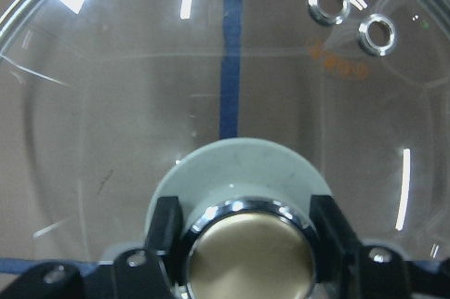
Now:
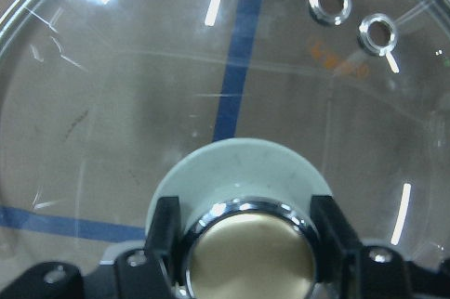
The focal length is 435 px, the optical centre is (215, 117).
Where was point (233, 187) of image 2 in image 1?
moved
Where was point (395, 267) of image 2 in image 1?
on the gripper
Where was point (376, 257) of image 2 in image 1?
on the gripper
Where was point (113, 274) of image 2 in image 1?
on the gripper
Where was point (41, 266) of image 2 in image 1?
on the gripper
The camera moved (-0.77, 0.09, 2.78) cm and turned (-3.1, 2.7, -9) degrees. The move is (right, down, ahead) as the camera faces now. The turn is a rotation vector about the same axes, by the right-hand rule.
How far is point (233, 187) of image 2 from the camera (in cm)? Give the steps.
In image 1: it moved, so can't triangulate
Depth by eye ~ 14.5 cm
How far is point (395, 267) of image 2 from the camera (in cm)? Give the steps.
In image 1: it moves with the camera, so can't triangulate
Depth by eye ~ 10.4 cm
